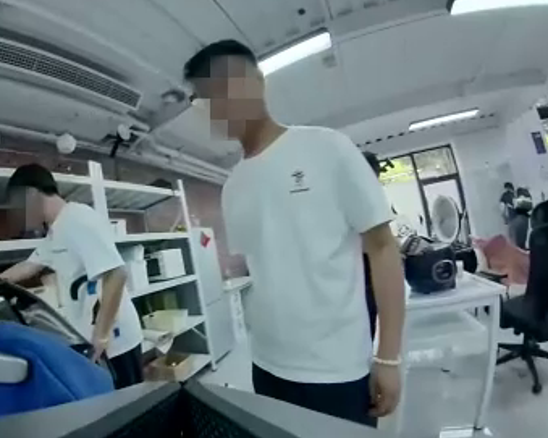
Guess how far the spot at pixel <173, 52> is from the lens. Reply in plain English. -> The camera is separated from the spot at pixel <173, 52> by 71.3 in.
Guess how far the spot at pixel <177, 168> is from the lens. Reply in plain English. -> The camera is separated from the spot at pixel <177, 168> by 126.1 in.
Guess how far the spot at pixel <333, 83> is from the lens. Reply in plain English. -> The camera is separated from the spot at pixel <333, 83> by 117.6 in.
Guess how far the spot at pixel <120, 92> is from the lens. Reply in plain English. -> The camera is separated from the spot at pixel <120, 92> by 66.4 in.
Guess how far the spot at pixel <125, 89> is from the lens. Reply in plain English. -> The camera is separated from the spot at pixel <125, 89> by 67.2 in.
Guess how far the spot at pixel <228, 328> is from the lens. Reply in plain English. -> The camera is separated from the spot at pixel <228, 328> by 103.4 in.
